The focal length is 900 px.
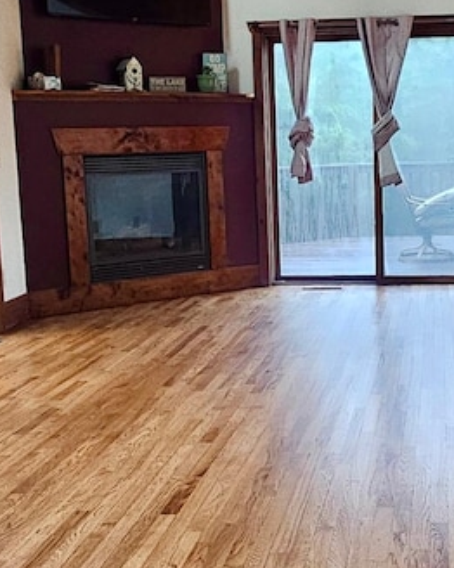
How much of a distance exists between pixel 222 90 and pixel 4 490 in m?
4.82

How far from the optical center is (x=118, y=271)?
7.12 m

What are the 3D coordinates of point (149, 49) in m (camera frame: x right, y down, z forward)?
(-0.59, -1.86, 7.26)

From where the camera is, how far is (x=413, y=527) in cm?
282

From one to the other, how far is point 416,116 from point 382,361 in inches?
126

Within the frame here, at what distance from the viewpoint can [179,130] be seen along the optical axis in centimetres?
722

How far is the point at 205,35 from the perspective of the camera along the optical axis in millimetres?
7644

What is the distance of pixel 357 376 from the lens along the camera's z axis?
472 centimetres

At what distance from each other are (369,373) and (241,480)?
1603 millimetres

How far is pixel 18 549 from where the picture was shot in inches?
114

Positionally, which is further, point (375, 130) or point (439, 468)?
point (375, 130)

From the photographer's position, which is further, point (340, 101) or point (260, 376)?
point (340, 101)

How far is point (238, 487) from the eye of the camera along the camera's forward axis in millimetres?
3286

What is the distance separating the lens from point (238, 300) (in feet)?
23.8

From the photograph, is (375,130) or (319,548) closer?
(319,548)

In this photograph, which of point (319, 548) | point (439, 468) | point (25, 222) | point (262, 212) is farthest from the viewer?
point (262, 212)

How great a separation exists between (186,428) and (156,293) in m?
3.33

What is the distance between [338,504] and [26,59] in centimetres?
457

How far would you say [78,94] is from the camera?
6.59m

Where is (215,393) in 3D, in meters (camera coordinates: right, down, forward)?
(-0.05, 0.55, 4.56)

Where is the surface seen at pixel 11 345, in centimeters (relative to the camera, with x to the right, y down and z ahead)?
(-132, 38, 585)

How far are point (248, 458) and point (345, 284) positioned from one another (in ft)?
14.3

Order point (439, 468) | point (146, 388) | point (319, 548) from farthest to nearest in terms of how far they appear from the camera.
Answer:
point (146, 388) → point (439, 468) → point (319, 548)
